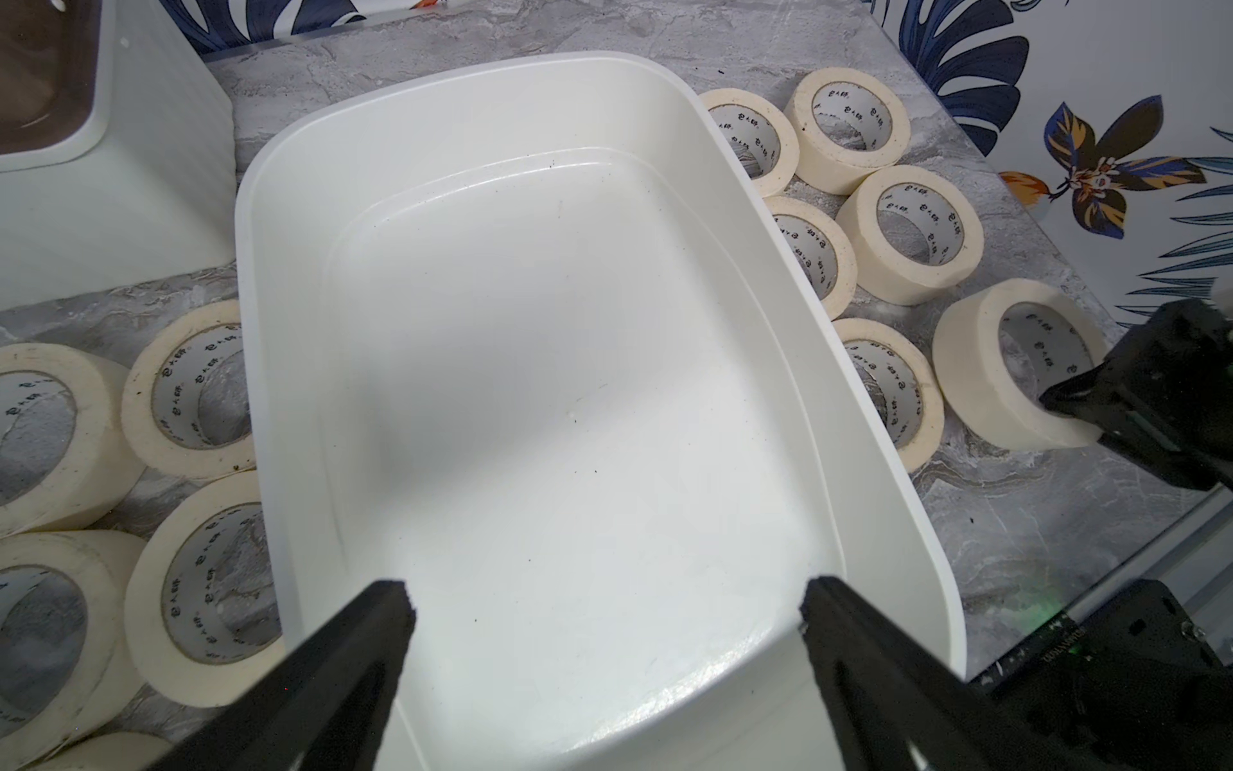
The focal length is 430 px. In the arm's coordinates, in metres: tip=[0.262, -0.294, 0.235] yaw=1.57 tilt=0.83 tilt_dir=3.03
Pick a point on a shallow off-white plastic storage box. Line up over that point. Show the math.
Shallow off-white plastic storage box: pixel (567, 426)
Spot straight below the gripper: (571, 558)
Error right in the picture ~ -0.005 m
Error up in the picture ~ 0.086 m
Picture right, in the arm's axes = (cos(yaw), sin(yaw)) = (cos(1.57), sin(1.57)) = (0.001, 1.000)
Picture up, in the arm's axes = (-sin(yaw), cos(yaw)) = (-1.000, 0.001)
Move = error right * picture right + error up * picture up = -0.005 * (0.001, 1.000) + 0.086 * (-1.000, 0.001) = (-0.086, -0.005) m
New position = tip + move = (0.262, -0.294) + (-0.086, -0.005) = (0.176, -0.299) m
Length of the move = sqrt((-0.086)**2 + (-0.005)**2) = 0.086 m
Lined up before the move (within 0.02 m)? 0.086 >= 0.02, so no
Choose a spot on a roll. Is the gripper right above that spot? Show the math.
Roll: pixel (1021, 311)
Spot straight below the gripper: (571, 558)
Error right in the picture ~ 0.360 m
Error up in the picture ~ 0.171 m
Picture right, in the arm's axes = (cos(yaw), sin(yaw)) = (cos(1.57), sin(1.57)) = (0.001, 1.000)
Picture up, in the arm's axes = (-sin(yaw), cos(yaw)) = (-1.000, 0.001)
Move = error right * picture right + error up * picture up = 0.360 * (0.001, 1.000) + 0.171 * (-1.000, 0.001) = (-0.171, 0.360) m
New position = tip + move = (0.262, -0.294) + (-0.171, 0.360) = (0.091, 0.066) m
Length of the move = sqrt((-0.171)**2 + 0.360**2) = 0.399 m
Lined up (within 0.02 m)? 0.399 >= 0.02, so no
